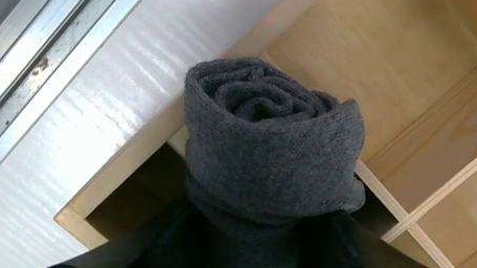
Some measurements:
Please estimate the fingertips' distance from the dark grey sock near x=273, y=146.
The dark grey sock near x=273, y=146 is 0.049m away.
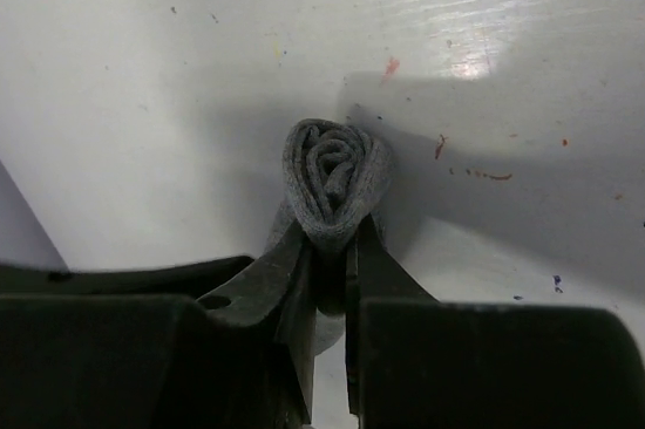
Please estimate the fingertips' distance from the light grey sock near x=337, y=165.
The light grey sock near x=337, y=165 is 0.021m away.
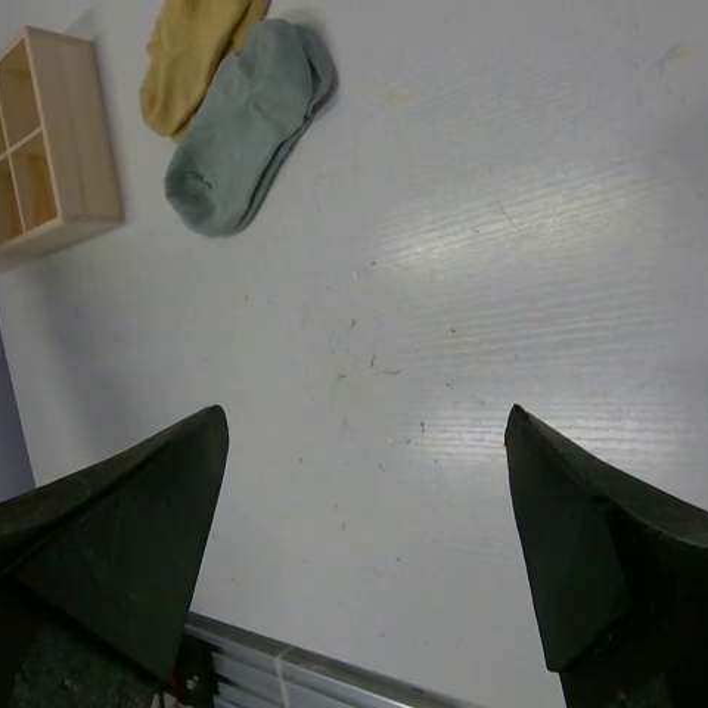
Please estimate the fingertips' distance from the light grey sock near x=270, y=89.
The light grey sock near x=270, y=89 is 0.281m away.
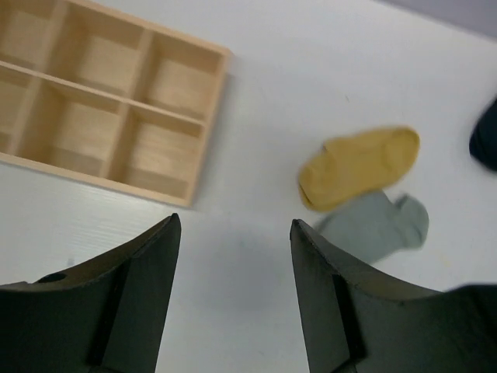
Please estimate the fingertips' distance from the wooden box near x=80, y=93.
The wooden box near x=80, y=93 is 0.230m away.
